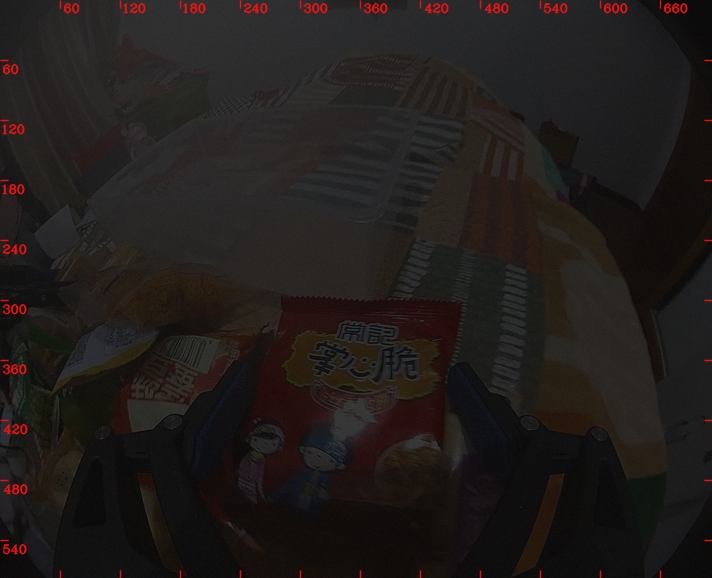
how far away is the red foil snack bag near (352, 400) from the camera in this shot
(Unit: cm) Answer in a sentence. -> The red foil snack bag near (352, 400) has a depth from the camera of 9.8 cm.
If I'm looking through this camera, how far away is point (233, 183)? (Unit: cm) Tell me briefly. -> From the lens, point (233, 183) is about 26.1 cm away.
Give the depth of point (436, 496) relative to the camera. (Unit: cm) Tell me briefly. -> The image puts point (436, 496) at a depth of 7.4 cm.
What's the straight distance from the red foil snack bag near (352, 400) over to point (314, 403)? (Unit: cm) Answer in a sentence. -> The distance from the red foil snack bag near (352, 400) to point (314, 403) is 1.4 cm.
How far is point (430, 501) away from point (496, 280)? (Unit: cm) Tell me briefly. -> The distance of point (430, 501) from point (496, 280) is about 13.8 cm.
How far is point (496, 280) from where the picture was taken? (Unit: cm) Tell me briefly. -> The distance between the lens and point (496, 280) is 16.1 cm.
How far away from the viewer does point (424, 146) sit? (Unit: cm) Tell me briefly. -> Point (424, 146) lies at roughly 29.9 cm from the camera.
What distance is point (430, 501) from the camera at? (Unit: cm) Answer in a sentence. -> Relative to the camera, point (430, 501) sits at a depth of 7.3 cm.
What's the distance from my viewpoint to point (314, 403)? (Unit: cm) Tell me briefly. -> Point (314, 403) sits 9.8 cm from the camera.
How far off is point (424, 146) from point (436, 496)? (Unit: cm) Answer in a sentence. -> In the real scene, point (436, 496) and point (424, 146) are separated by 34.7 cm, point to point.
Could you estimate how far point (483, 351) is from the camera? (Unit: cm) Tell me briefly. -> From the lens, point (483, 351) is about 13.0 cm away.
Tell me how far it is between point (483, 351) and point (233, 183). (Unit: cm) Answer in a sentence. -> A string stretched from point (483, 351) to point (233, 183) would measure 27.8 cm.
